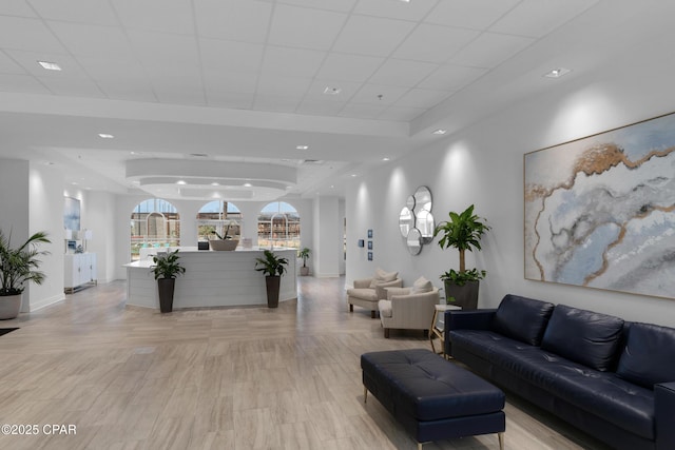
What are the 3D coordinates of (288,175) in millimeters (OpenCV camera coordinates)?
(-1210, -1223, 10320)

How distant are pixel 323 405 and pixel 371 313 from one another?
405 centimetres

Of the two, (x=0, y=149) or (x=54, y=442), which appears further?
(x=0, y=149)

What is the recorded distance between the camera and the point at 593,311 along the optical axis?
12.4 ft

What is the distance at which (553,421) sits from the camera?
3.40 m

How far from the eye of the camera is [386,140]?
637 centimetres

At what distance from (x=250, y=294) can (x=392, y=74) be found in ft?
20.1

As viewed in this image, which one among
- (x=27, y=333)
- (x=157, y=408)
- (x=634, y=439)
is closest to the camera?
(x=634, y=439)

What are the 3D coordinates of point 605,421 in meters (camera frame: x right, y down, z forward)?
(1.71, 1.25, 2.66)

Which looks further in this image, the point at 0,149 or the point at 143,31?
the point at 0,149

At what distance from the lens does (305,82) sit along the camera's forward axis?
15.3ft

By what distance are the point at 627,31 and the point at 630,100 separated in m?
0.59

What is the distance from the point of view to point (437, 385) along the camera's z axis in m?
3.02

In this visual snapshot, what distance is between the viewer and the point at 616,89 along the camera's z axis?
360cm

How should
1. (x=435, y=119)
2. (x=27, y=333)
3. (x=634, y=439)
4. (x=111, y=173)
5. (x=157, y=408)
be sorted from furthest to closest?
(x=111, y=173) → (x=27, y=333) → (x=435, y=119) → (x=157, y=408) → (x=634, y=439)

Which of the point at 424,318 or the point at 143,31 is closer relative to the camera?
the point at 143,31

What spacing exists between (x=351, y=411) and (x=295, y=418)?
0.49 meters

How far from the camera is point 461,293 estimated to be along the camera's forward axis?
5152mm

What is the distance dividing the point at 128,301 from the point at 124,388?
209 inches

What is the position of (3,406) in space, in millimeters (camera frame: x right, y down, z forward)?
(-2984, 1621, 3740)

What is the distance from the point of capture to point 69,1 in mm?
3031

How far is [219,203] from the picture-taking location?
1534 centimetres

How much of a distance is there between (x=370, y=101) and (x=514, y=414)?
3.79m
